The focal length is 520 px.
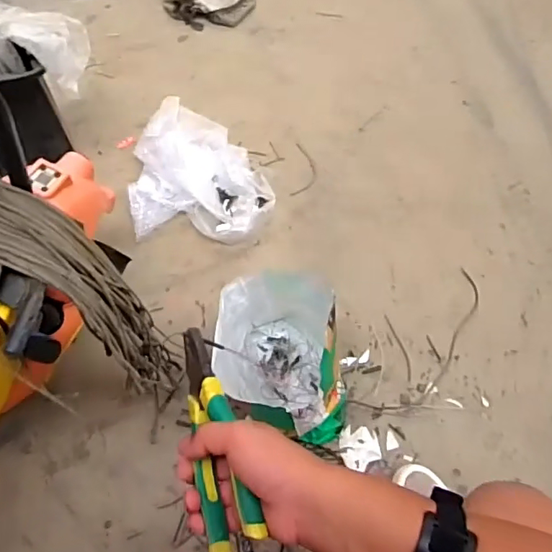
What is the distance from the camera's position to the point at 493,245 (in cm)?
114.7

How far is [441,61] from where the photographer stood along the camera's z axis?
1.415 meters

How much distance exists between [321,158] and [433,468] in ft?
2.481

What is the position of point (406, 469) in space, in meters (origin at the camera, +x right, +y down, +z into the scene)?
(0.220, 0.327, 0.885)

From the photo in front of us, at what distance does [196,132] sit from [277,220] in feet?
1.112

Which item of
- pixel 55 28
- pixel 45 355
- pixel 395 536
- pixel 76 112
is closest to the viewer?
pixel 395 536

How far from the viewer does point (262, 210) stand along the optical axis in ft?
3.951

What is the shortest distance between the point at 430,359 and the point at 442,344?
0.043m

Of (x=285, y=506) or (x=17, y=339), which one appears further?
(x=17, y=339)

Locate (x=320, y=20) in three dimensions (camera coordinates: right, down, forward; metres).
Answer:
(0.137, -0.794, 1.598)

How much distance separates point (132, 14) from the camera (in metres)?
1.633

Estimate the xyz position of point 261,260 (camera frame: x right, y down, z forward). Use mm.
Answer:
(-33, -35, 1153)

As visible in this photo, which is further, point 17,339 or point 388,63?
point 388,63

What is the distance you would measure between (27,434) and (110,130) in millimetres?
833

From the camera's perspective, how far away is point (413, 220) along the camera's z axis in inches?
46.04

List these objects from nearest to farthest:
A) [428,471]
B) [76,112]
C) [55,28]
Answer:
[428,471] → [55,28] → [76,112]

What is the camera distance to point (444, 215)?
1182 mm

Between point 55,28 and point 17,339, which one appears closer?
point 17,339

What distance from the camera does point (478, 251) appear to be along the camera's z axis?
1.139 metres

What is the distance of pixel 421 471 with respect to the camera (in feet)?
2.870

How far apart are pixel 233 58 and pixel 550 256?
101.5cm

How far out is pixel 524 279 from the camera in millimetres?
1101

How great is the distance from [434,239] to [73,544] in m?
0.914
